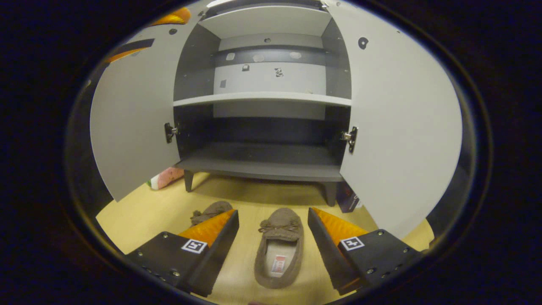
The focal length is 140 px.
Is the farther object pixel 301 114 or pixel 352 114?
pixel 301 114

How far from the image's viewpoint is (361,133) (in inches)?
8.66

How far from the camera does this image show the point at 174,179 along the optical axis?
423 mm

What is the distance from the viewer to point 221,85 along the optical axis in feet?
1.632

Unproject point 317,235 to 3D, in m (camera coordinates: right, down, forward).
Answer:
(0.045, 0.088, 0.106)

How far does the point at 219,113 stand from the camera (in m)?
0.548

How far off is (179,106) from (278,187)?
1.420 feet

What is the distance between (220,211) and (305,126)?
0.468 meters

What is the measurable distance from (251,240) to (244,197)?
0.169m

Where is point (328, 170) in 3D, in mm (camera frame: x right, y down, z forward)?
(143, 41, 321)

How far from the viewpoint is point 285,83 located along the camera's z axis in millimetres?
480

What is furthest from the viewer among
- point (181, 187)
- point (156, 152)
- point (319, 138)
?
point (319, 138)

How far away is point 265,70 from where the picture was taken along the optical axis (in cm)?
46.2

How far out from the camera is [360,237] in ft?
0.211

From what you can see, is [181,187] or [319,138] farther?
[319,138]

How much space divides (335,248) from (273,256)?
7.93 inches

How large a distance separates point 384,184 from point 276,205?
286mm

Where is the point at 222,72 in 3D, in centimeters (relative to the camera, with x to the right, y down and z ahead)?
(-21.9, -42.1, 46.8)

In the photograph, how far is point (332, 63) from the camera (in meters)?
0.345

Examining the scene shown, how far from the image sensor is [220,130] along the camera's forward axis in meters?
0.574

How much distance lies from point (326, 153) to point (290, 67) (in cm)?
42.1

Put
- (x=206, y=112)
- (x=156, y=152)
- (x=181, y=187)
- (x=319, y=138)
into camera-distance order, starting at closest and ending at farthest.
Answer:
(x=156, y=152)
(x=181, y=187)
(x=206, y=112)
(x=319, y=138)

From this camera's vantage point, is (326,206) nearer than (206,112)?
Yes
